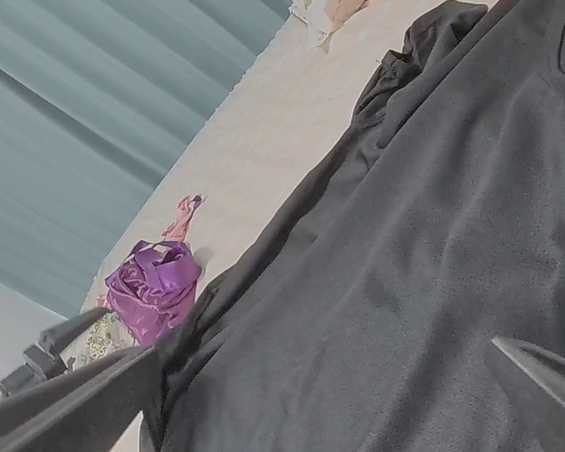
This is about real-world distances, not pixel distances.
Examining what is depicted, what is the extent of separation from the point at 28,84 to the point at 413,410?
82.14 inches

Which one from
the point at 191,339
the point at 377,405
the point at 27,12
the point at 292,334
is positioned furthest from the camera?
the point at 27,12

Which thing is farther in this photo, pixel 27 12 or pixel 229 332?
pixel 27 12

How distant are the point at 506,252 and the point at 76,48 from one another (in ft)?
6.142

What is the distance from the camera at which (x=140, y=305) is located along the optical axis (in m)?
0.517

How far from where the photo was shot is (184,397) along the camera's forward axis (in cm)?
34.1

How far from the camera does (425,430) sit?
144 millimetres

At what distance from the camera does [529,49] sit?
0.592 feet

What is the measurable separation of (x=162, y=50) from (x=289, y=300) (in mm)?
1562

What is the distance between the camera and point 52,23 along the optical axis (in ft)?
4.417

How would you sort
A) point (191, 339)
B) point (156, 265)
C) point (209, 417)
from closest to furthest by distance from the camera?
point (209, 417)
point (191, 339)
point (156, 265)

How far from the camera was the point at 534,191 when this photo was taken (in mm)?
147

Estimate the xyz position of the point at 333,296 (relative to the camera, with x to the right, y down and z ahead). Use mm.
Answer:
(34, 48, 242)

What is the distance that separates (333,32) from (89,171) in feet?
5.797

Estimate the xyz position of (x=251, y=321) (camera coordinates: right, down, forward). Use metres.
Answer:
(-0.026, 0.080, 0.300)

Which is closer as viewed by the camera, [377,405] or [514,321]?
[514,321]

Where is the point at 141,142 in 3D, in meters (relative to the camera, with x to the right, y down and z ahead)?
(-0.738, -0.416, 1.762)

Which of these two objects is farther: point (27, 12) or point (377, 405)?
point (27, 12)

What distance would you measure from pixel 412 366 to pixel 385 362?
0.076ft

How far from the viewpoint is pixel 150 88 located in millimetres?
1583

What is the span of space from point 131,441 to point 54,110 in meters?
1.776

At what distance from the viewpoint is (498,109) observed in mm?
188

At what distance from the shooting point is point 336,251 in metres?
0.256
